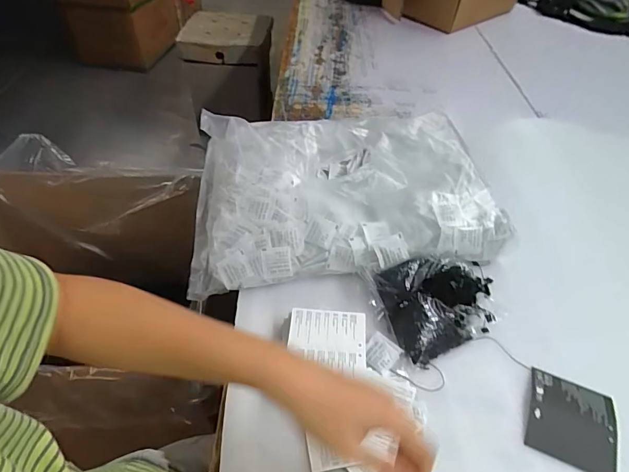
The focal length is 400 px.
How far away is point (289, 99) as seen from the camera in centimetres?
95.1

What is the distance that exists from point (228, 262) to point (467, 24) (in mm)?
1367

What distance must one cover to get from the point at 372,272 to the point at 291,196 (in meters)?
0.16

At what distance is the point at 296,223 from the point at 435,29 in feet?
3.87

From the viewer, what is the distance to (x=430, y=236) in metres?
0.56

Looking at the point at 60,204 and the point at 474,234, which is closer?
the point at 474,234

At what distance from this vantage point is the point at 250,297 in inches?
21.76

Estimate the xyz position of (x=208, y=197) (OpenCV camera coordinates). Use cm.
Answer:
(-16.9, -6.1, 64.9)

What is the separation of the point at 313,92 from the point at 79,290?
782 mm

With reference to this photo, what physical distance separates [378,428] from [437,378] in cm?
20.2

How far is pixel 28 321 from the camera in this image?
0.28 meters

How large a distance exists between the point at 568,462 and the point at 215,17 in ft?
7.78

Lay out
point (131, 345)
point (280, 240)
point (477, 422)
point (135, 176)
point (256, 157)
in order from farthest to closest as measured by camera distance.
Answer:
point (135, 176) > point (256, 157) > point (280, 240) > point (477, 422) > point (131, 345)

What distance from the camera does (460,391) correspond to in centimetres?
46.4

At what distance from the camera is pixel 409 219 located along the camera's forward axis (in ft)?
1.89

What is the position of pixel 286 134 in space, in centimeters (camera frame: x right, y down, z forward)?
(-4.8, -17.1, 68.8)

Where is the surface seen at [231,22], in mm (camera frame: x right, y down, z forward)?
(-443, -1141, 2179)

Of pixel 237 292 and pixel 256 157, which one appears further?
pixel 256 157

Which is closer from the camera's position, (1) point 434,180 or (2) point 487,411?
(2) point 487,411

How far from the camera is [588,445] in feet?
1.40

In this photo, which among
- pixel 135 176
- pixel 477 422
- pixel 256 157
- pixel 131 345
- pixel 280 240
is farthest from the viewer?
pixel 135 176

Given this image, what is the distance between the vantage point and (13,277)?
0.27m

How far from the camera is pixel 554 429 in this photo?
436mm
